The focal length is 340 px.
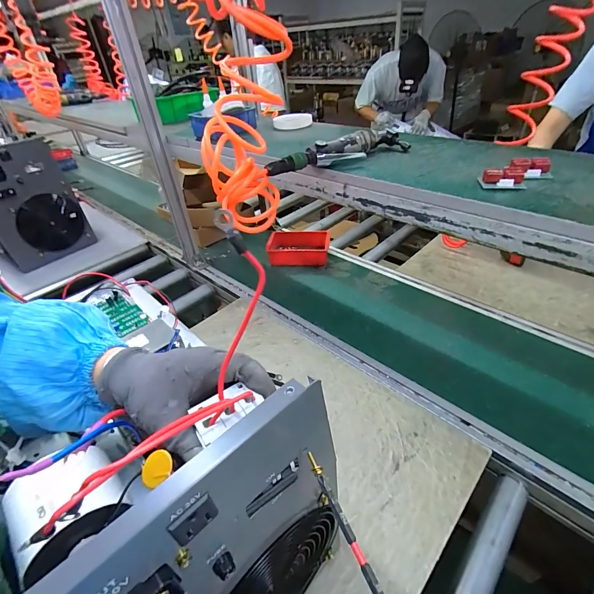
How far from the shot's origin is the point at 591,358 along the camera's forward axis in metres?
0.70

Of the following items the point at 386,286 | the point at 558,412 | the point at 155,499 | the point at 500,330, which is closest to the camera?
the point at 155,499

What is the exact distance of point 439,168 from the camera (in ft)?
1.81

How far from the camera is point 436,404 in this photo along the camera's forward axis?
65.1 centimetres

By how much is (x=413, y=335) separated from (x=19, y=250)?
1.25 meters

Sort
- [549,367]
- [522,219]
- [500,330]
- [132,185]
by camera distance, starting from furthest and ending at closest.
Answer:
1. [132,185]
2. [500,330]
3. [549,367]
4. [522,219]

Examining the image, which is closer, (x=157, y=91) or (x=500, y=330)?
(x=500, y=330)

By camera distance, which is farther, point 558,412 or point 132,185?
point 132,185

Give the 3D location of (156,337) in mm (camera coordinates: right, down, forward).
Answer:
(-155, 44, 383)

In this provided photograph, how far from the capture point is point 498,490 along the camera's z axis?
1.769ft

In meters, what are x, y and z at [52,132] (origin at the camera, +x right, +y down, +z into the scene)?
(-1.593, -1.074, 2.272)

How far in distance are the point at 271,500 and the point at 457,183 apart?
0.47 m

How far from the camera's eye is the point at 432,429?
61.3cm

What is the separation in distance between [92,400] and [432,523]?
0.49 meters

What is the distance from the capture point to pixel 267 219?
56.5cm

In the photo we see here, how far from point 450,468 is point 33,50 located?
1.51m

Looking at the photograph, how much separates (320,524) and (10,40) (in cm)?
164.9

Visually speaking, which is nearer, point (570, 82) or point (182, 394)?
point (182, 394)

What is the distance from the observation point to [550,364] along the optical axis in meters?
0.69

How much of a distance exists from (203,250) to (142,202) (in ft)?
2.04

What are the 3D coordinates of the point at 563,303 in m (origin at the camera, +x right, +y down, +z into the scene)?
(0.666, 0.015, 0.827)

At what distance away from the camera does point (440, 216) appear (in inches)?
18.94

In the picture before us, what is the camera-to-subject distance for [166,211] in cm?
138.0
